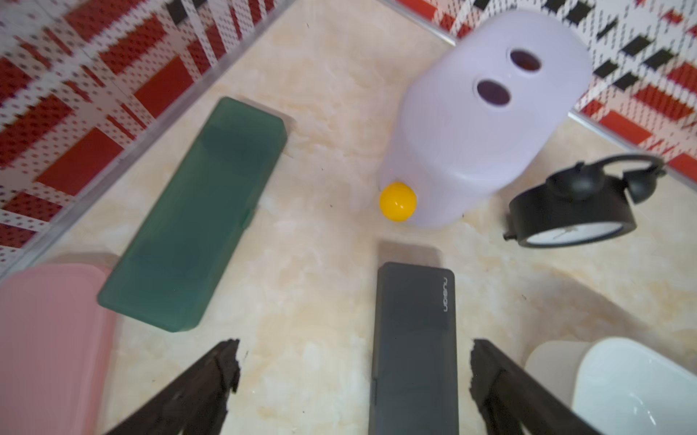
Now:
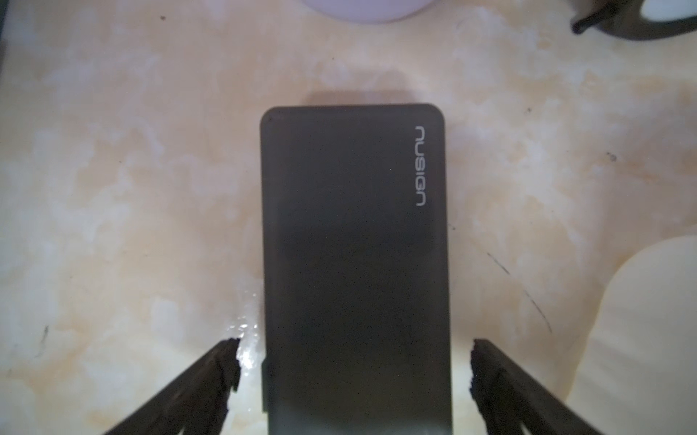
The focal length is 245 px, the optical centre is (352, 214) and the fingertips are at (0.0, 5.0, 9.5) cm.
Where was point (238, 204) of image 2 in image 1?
[354, 297]
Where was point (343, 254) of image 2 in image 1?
[412, 328]
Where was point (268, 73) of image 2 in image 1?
[374, 237]
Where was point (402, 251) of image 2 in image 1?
[437, 330]
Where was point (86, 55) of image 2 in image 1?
[294, 216]
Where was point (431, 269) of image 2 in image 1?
[449, 340]
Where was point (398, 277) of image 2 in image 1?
[435, 342]
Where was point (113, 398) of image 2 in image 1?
[274, 400]
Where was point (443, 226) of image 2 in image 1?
[454, 322]
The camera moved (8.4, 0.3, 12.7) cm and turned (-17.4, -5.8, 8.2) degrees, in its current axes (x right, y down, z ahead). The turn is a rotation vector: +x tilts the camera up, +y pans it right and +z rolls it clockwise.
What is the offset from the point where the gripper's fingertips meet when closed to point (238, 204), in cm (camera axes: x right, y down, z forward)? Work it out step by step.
Same point in image 1: (354, 297)
Lens distortion: small
Corrected for the turn = (354, 297) rotated by (17.4, 5.8, -8.2) degrees = (384, 217)
Parallax in x = 384 − 238 = 146 px
Pixels from centre = 384 − 352 = 32 px
Depth = (focal length × move right − pixels from centre × move ahead) ÷ parallax = (245 × 8.4 − 32 × 12.7) ÷ 146 = (2058 − 406.4) ÷ 146 = 1651.6 ÷ 146 = 11.3 cm
Right of the camera = (x − centre x) × depth ÷ focal length = (238 − 352) × 11.3 ÷ 245 = -5.3 cm
Down from the camera = (y − centre y) × depth ÷ focal length = (204 − 214) × 11.3 ÷ 245 = -0.5 cm
From the fingertips = (right, down, depth) − fingertips = (-5.3, -0.5, 11.3) − (0.0, 5.0, 9.5) = (-5.3, -5.5, 1.8) cm
Between the fingers? no
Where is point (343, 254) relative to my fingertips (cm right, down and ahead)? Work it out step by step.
Same point in image 1: (412, 328)
Lens distortion: small
Corrected for the turn = (412, 328) rotated by (17.4, 5.8, -8.2) degrees = (443, 238)
Parallax in x = 443 − 343 = 100 px
Pixels from centre = 443 − 352 = 91 px
Depth = (focal length × move right − pixels from centre × move ahead) ÷ parallax = (245 × 8.4 − 91 × 12.7) ÷ 100 = (2058 − 1155.7) ÷ 100 = 902.3 ÷ 100 = 9.0 cm
Right of the camera = (x − centre x) × depth ÷ focal length = (343 − 352) × 9.0 ÷ 245 = -0.3 cm
Down from the camera = (y − centre y) × depth ÷ focal length = (254 − 214) × 9.0 ÷ 245 = 1.5 cm
From the fingertips = (right, down, depth) − fingertips = (-0.3, 1.5, 9.0) − (0.0, 5.0, 9.5) = (-0.3, -3.5, -0.5) cm
Between the fingers? no
